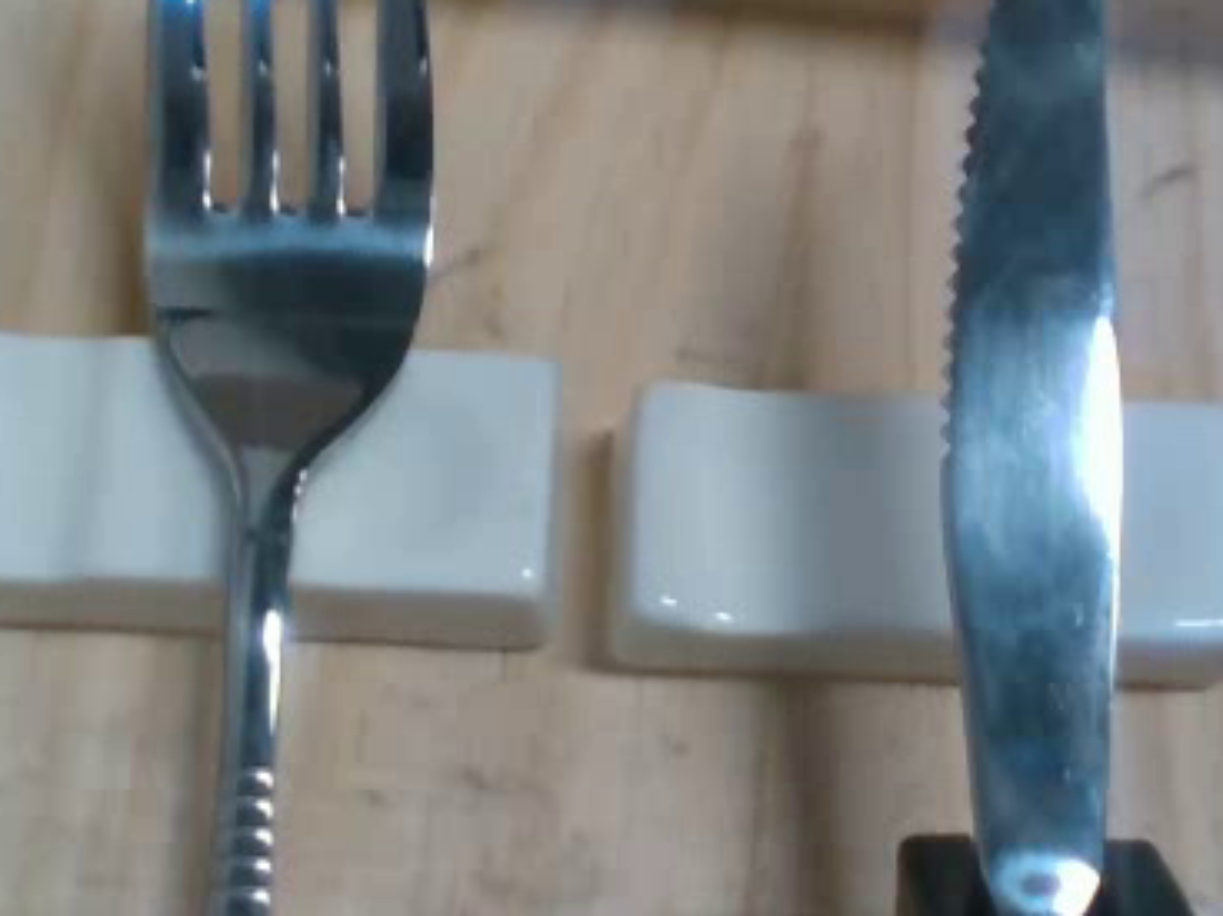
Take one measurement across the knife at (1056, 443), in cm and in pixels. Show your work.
Actual size ≈ 1.5 cm
Opposite edges: (948, 443), (1121, 443)
Size in pixels = 1121 - 948 = 173 px
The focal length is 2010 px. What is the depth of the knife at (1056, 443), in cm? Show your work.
Depth = focal length × actual size / size in pixels = 2010 × 1.5 / 173 = 17.4 cm
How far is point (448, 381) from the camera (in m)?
0.235
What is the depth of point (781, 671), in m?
0.239
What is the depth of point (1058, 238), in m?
0.176
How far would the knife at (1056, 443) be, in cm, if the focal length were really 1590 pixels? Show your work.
Depth = focal length × actual size / size in pixels = 1590 × 1.5 / 173 = 13.8 cm
